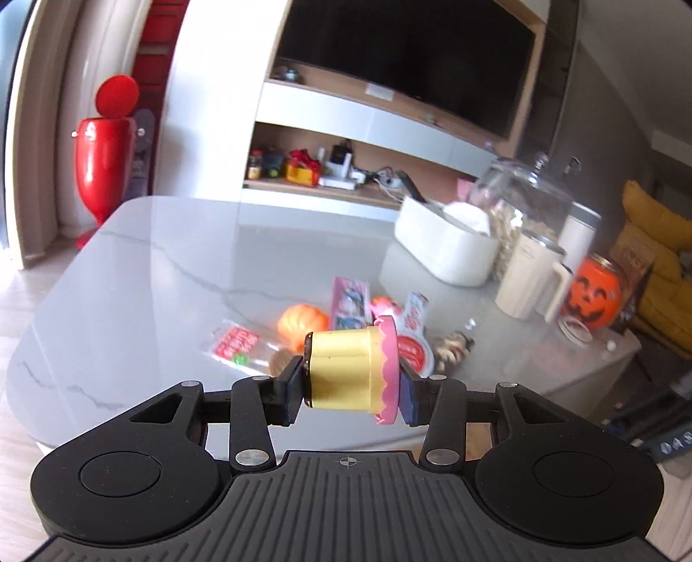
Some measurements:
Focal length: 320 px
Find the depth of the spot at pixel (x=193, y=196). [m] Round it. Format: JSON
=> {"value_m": 1.42}
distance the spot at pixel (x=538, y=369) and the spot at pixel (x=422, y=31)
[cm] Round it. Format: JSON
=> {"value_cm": 188}
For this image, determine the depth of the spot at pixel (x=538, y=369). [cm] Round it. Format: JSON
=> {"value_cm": 38}
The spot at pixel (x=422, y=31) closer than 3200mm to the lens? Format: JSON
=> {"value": true}
